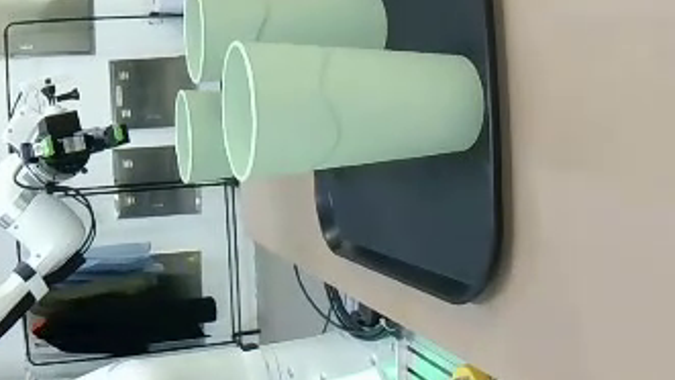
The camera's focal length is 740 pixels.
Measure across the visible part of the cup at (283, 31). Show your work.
Physical size: about 17.1 cm
Endpoints: (184, 31), (386, 31)
Size in pixels = 386 - 184 = 202 px
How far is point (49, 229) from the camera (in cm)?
111.3
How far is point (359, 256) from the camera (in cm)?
66.8
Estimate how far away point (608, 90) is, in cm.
34.6
